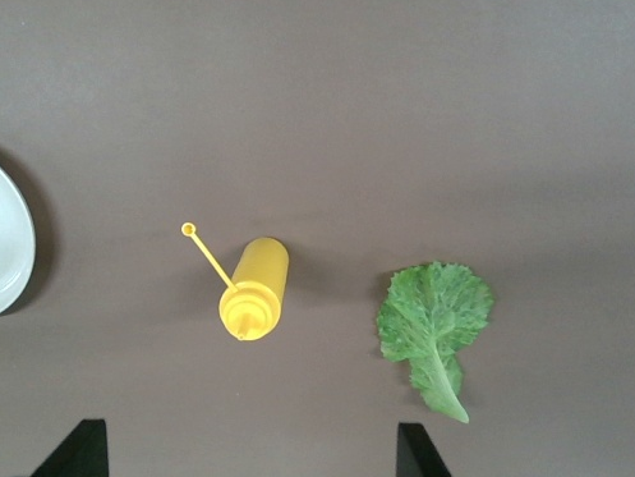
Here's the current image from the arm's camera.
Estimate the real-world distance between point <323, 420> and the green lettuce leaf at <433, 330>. 16.6 cm
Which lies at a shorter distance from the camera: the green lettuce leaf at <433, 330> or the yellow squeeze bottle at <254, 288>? The yellow squeeze bottle
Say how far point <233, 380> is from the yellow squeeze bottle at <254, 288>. 21.7 cm
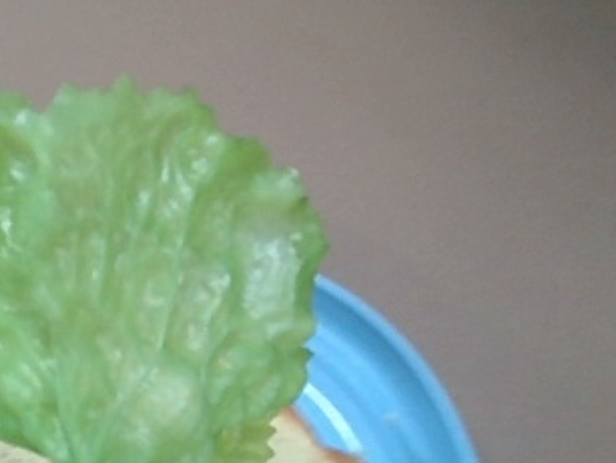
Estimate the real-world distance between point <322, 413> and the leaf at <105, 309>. 15.6 cm
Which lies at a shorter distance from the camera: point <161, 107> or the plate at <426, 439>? Point <161, 107>
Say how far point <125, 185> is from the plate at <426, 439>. 16.5 cm
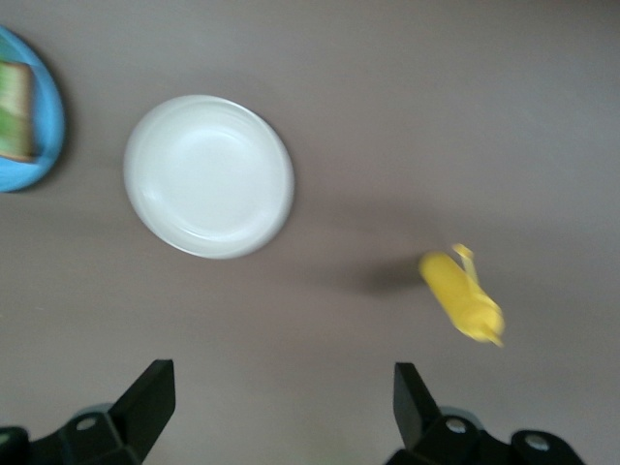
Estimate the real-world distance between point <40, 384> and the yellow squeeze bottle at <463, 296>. 63.2 cm
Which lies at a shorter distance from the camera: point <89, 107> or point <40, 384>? Point <89, 107>
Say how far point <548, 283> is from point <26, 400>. 81.1 cm
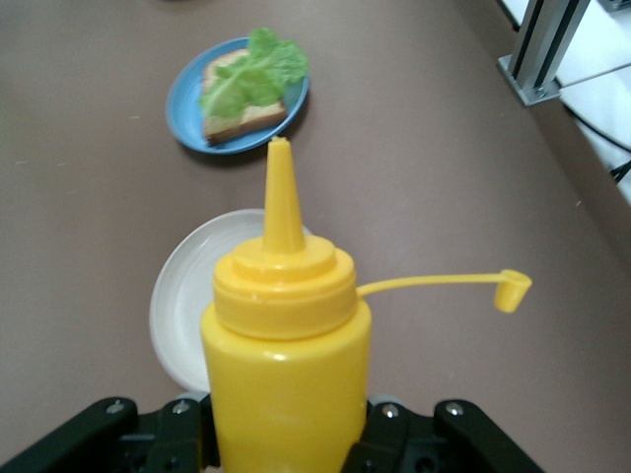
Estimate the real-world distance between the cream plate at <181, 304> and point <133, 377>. 9.3 cm
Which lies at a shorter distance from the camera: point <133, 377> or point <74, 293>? Point <133, 377>
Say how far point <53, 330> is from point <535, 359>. 53.3 cm
